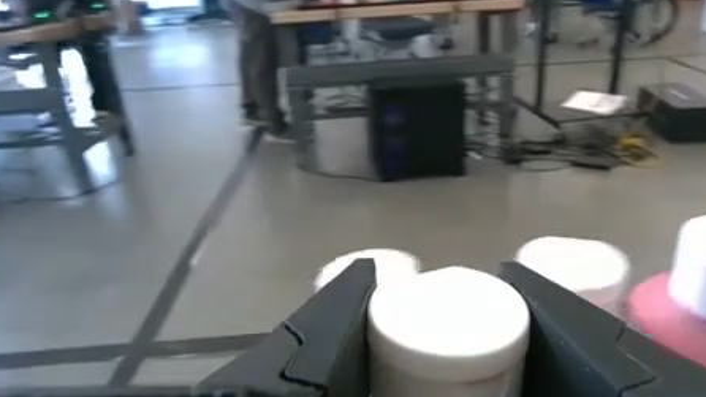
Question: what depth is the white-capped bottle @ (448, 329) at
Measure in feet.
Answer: 0.3

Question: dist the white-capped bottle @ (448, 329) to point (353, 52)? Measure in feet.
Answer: 9.8

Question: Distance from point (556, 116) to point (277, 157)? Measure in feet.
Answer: 5.4

